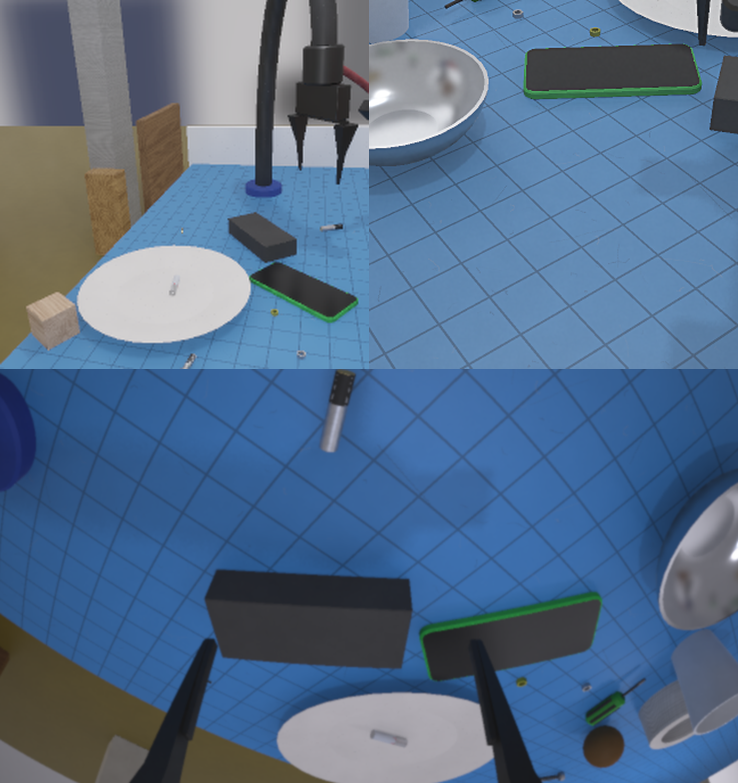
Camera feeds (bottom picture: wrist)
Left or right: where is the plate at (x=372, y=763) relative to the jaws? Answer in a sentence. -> Compared with the jaws, the plate at (x=372, y=763) is off to the right.
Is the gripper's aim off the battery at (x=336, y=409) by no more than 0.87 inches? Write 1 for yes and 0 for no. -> 0
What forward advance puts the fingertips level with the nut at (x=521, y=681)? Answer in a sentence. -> Ignoring sideways offset, the nut at (x=521, y=681) is ahead of the fingertips along the tool axis by 4.4 inches.
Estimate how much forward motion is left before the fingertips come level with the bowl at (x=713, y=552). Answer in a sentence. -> In the pointing direction, the distance still to close between the jaws and the bowl at (x=713, y=552) is 4.4 inches.
